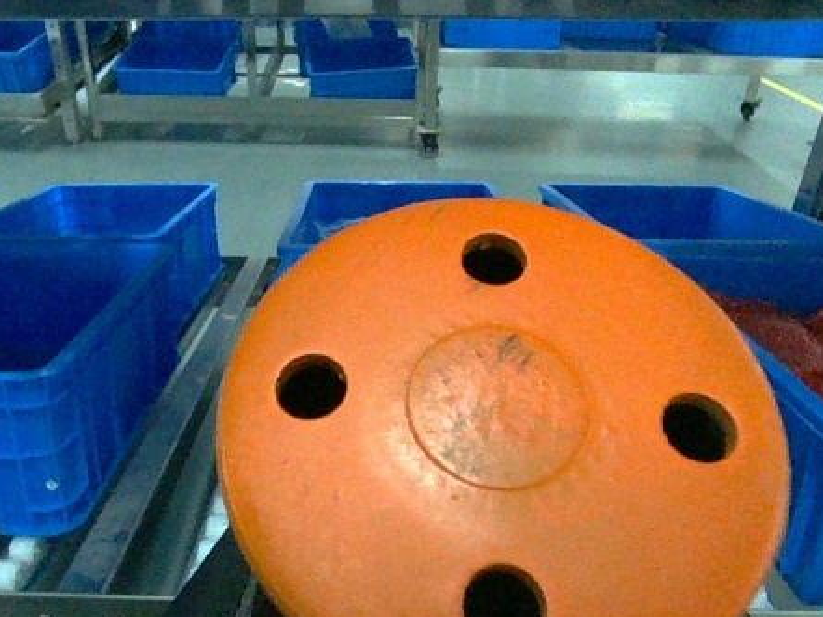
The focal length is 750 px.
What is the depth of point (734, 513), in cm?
6.6
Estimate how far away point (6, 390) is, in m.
0.603
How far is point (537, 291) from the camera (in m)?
0.068
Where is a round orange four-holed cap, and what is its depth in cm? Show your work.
Location: (503, 452)
Endpoints: (243, 332), (755, 588)
Span in the image = √((755 − 243)² + (588 − 332)²) = 572 px
Actual span ≈ 5.2 cm
Distance = focal length × actual span / span in the image = 750 × 5.2 / 572 = 6.8 cm
